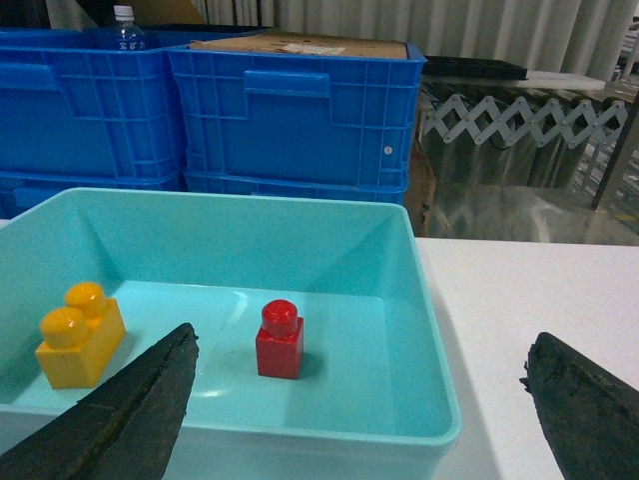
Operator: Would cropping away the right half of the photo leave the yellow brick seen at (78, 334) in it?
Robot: yes
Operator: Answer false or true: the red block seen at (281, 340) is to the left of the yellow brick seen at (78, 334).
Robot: false
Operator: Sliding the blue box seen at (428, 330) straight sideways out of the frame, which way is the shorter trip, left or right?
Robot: right
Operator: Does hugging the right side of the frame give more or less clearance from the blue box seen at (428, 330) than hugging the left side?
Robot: less
